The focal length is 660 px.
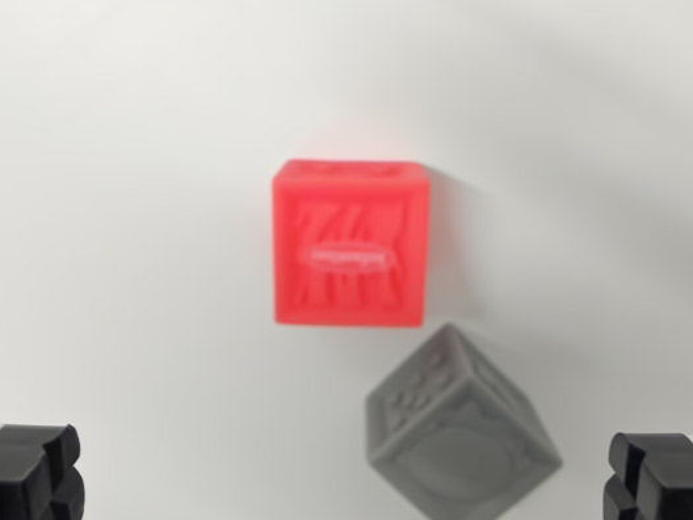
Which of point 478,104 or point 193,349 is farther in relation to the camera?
point 193,349

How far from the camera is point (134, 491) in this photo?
320 mm

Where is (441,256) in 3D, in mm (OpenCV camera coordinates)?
(41, -1, 286)

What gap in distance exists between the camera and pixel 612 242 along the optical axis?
0.283m

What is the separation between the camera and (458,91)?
267mm

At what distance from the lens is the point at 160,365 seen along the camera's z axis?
0.302m

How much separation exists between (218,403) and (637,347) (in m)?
0.191

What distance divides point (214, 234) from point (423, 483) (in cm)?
13.3

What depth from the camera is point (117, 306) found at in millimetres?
295

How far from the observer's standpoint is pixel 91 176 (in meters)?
0.279

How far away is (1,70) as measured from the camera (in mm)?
268

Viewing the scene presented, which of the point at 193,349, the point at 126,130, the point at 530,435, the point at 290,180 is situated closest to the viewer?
the point at 290,180

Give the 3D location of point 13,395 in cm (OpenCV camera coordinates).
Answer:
(-15.2, 6.2, 30.7)

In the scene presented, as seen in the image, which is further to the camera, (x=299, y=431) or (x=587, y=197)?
(x=299, y=431)

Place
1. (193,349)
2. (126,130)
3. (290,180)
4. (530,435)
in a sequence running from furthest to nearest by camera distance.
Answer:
(193,349), (126,130), (530,435), (290,180)

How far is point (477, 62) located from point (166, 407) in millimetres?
204

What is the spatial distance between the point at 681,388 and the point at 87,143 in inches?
11.04

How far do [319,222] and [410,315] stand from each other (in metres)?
0.047

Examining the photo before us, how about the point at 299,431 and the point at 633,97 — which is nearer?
the point at 633,97

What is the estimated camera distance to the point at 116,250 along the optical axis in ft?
0.944

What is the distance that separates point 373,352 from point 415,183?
0.100m

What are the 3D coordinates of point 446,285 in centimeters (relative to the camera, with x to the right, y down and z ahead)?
(4.4, 1.1, 29.0)

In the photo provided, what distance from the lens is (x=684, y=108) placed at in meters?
0.267
